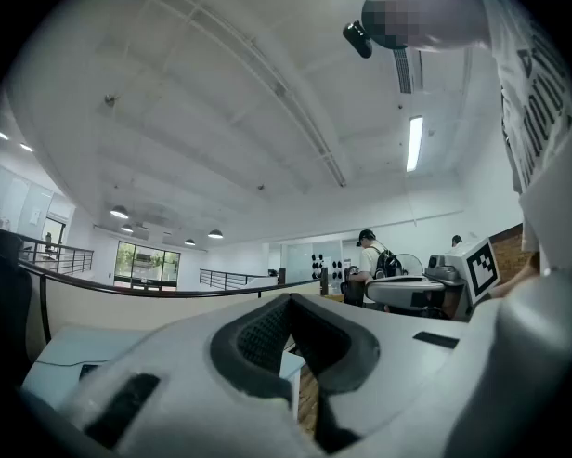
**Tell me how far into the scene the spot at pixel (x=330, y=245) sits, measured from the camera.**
Roughly 217.2 inches from the viewpoint.

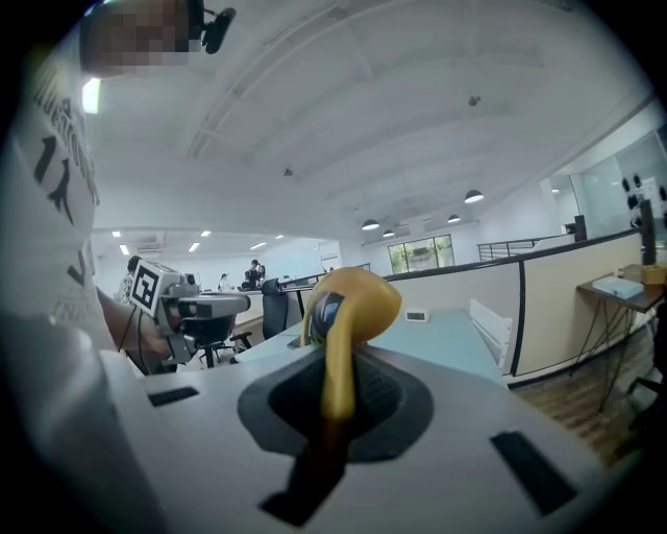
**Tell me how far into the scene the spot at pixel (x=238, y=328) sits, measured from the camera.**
Roughly 55.6 inches from the viewpoint.

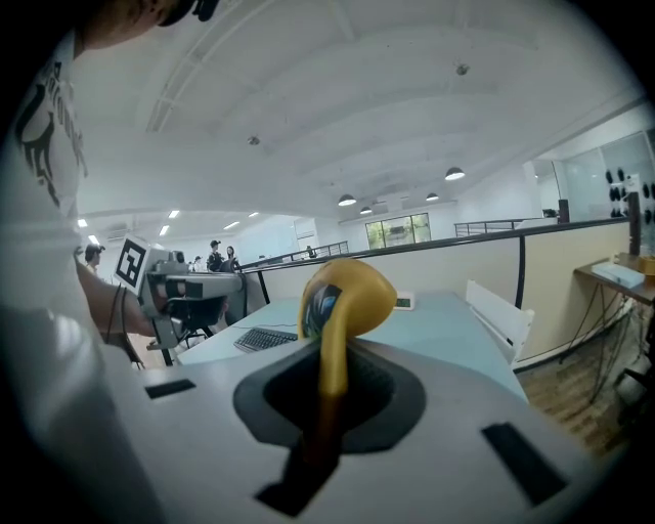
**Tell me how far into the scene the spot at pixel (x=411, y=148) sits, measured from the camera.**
Roughly 145.2 inches from the viewpoint.

